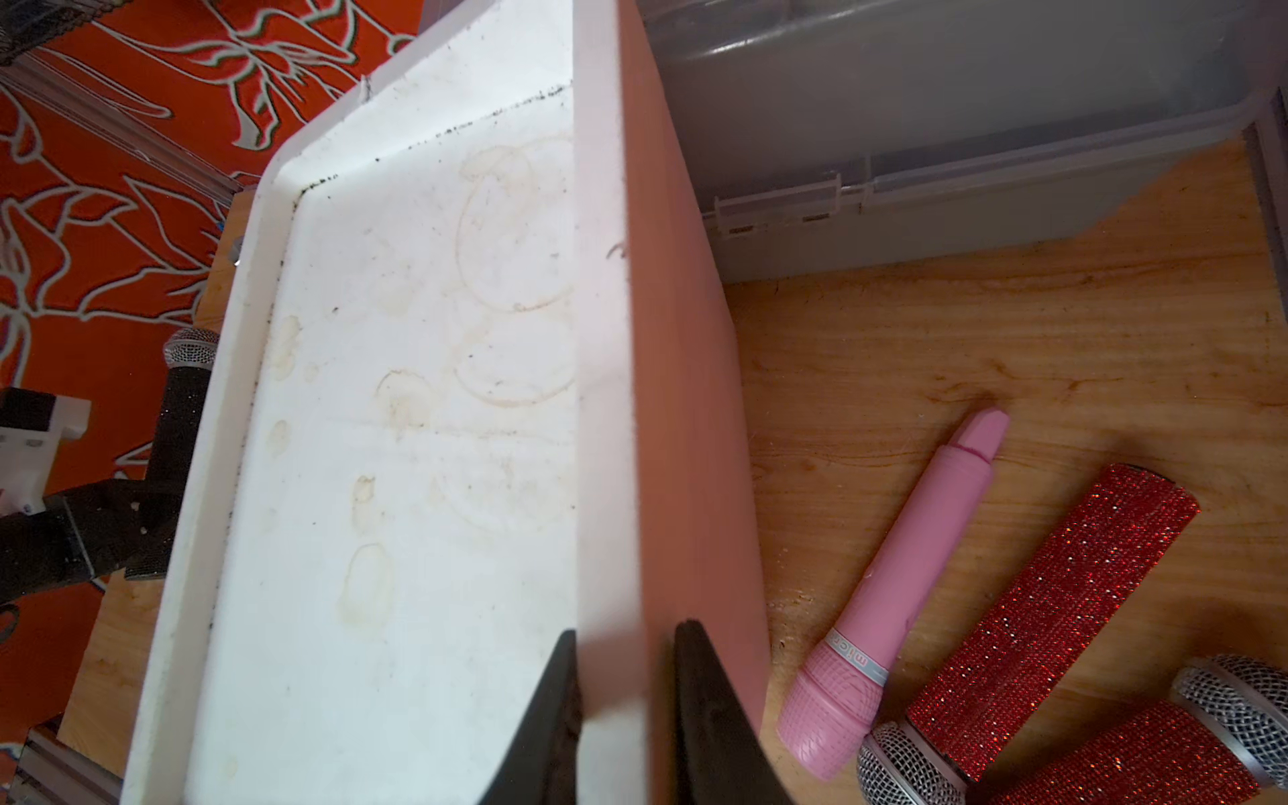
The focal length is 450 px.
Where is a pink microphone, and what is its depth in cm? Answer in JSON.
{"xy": [834, 697], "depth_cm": 26.2}
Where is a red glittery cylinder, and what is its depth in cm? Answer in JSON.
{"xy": [1097, 555], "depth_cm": 24.3}
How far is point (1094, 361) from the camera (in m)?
0.291
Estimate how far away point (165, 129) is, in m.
0.615
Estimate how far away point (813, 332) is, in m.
0.355
